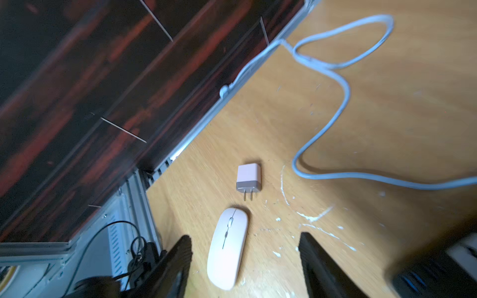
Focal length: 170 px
**Would the gripper still be short of the pink charger after advancing 45 cm in the direction it points?**
no

